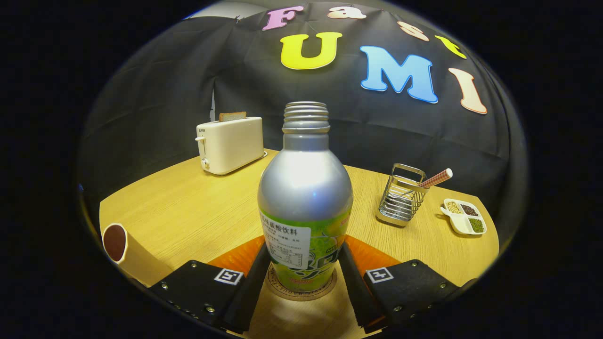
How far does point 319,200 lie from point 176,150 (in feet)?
3.23

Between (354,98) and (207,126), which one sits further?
(354,98)

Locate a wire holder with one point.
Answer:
(401, 197)

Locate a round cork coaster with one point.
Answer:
[325, 291]

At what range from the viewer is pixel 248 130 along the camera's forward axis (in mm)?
452

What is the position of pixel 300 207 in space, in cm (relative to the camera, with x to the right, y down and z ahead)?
(-0.3, 1.8, 7.4)

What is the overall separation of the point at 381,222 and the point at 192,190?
435 millimetres

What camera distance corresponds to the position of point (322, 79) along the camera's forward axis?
50.4cm

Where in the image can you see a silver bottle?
[305,188]

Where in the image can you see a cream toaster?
(230, 143)

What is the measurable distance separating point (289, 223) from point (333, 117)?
564 millimetres

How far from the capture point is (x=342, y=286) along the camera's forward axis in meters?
0.13

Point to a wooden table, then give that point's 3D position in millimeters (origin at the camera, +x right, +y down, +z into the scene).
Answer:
[188, 212], at (-244, 87, 245)

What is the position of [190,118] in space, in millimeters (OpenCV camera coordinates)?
(-700, -397, 680)

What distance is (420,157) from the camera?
440mm

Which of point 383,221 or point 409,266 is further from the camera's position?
point 383,221

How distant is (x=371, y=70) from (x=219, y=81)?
0.90 m

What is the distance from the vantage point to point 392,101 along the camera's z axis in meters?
0.42

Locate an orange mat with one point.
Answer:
(235,258)

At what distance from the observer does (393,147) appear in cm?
48.3

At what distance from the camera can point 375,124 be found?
48.7 cm

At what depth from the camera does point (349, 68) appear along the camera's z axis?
43.8cm

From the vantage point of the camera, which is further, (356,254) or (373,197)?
(373,197)
